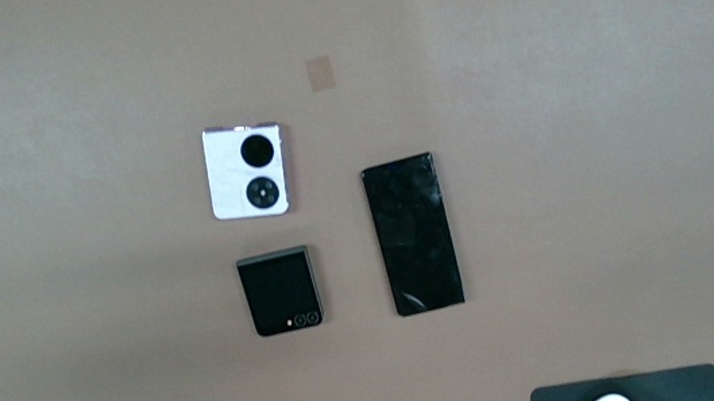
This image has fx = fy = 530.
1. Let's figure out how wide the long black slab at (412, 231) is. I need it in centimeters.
7 cm
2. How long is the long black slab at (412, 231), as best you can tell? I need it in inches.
6 in
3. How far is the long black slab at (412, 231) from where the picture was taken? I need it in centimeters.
53 cm
